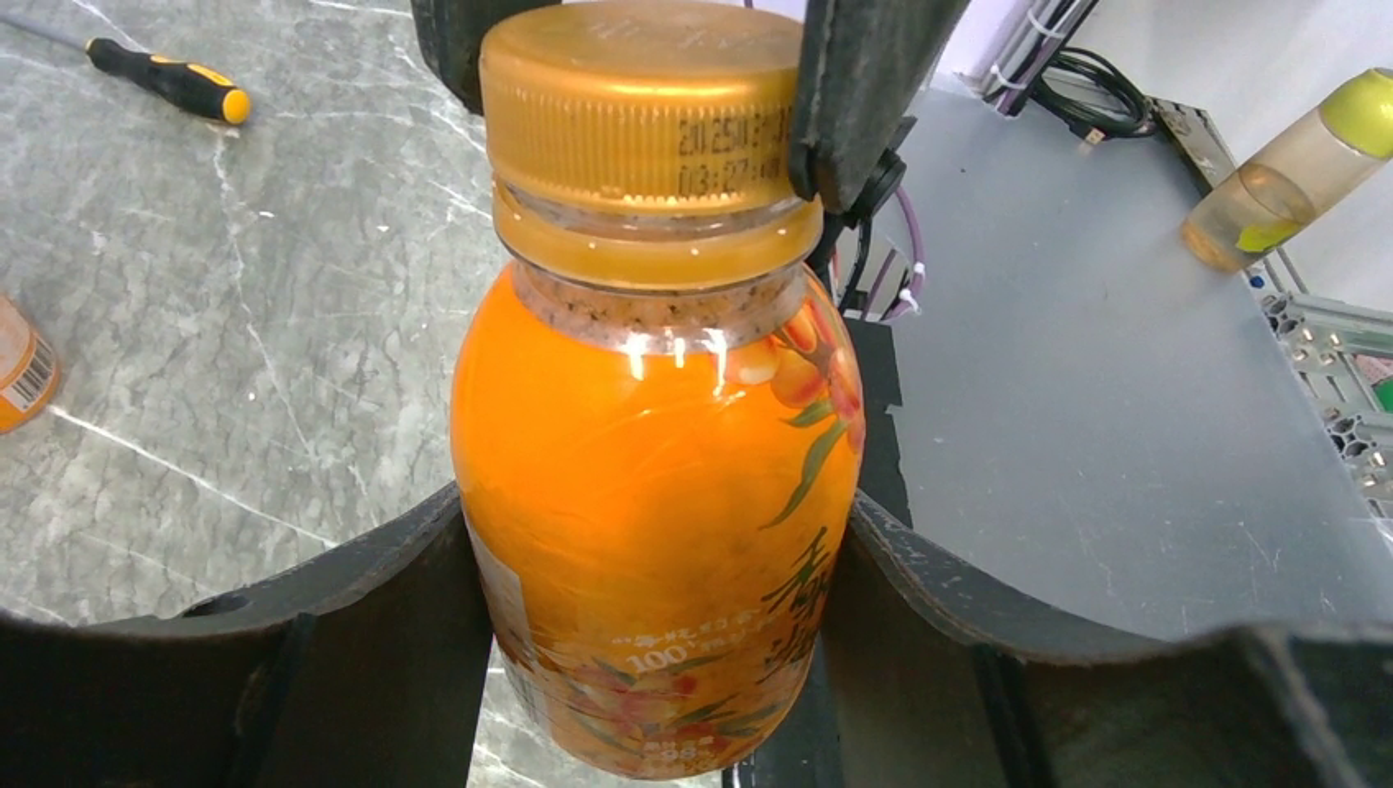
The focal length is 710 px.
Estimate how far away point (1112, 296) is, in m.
0.582
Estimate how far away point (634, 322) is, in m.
0.079
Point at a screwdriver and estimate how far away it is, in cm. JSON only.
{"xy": [191, 86], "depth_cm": 43.4}
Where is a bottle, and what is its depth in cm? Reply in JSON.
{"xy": [659, 419], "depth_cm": 8.1}
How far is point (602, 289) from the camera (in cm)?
7.6
